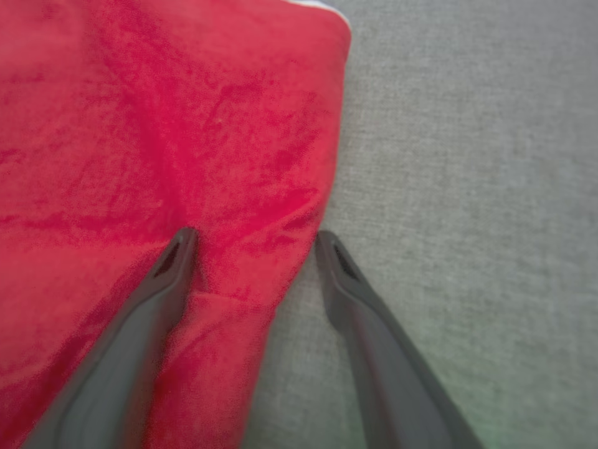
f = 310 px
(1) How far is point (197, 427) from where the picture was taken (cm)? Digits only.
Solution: 7.0
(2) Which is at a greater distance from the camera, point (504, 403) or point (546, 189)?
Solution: point (546, 189)
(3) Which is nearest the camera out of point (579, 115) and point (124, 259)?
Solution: point (124, 259)
